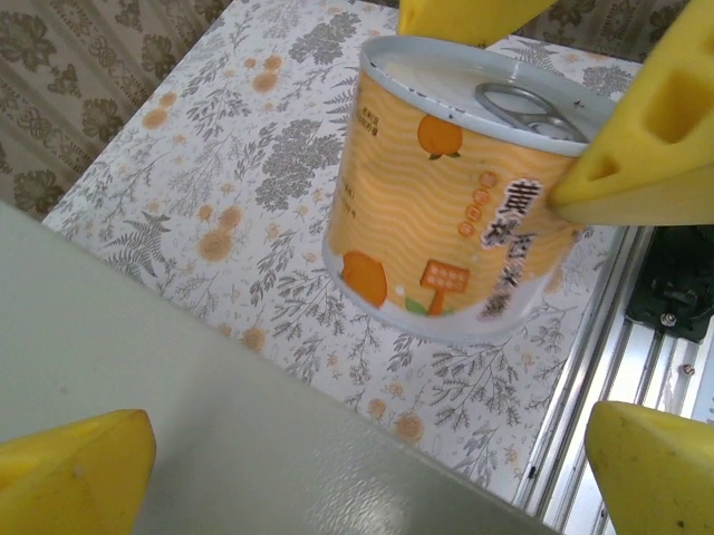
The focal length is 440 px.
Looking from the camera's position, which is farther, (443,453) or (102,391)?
(443,453)

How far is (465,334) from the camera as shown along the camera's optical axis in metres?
0.119

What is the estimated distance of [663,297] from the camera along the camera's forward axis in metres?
0.441

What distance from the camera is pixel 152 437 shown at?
9.6cm

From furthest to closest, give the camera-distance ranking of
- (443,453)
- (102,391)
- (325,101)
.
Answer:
(325,101) > (443,453) > (102,391)

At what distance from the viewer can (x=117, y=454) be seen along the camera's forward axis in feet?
0.273

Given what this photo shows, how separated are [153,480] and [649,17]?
2.474 ft

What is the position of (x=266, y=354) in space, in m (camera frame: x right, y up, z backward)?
(-0.107, -0.098, -0.491)

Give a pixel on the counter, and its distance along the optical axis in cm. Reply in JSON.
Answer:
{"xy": [223, 436], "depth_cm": 11.7}

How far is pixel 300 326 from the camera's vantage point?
0.499 meters

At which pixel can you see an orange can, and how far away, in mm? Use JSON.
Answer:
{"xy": [446, 223], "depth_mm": 98}

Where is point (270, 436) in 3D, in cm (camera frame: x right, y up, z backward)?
(-2.4, -4.5, -11.5)

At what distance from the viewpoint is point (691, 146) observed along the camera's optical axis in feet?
0.238

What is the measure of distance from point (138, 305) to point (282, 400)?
0.058 meters

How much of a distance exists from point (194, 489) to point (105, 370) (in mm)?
47

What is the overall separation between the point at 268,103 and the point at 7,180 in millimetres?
367

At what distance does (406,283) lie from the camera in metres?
0.110

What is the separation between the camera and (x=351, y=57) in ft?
2.176

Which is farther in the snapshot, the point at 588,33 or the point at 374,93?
the point at 588,33
